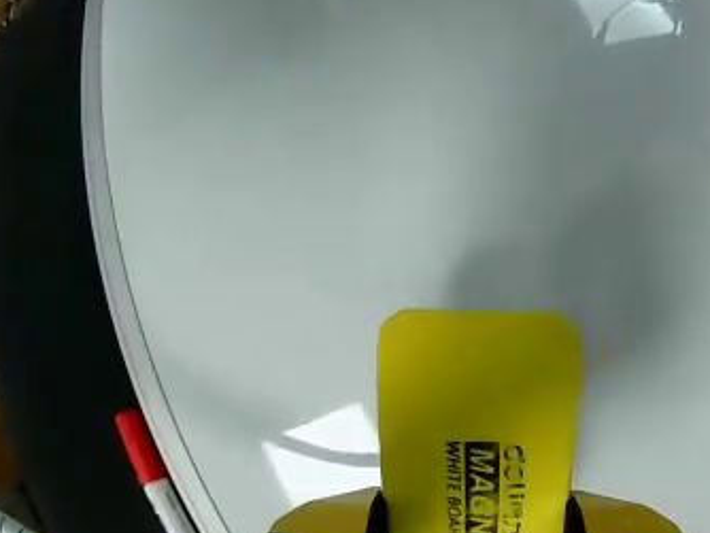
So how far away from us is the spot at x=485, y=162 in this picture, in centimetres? ~17.8 centimetres
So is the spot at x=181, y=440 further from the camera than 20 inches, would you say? nope
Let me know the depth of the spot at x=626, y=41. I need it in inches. ~6.7 inches
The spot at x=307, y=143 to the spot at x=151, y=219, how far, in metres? ~0.087 metres
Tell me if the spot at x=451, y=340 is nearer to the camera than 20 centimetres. yep
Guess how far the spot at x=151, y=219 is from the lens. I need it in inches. ~8.2 inches
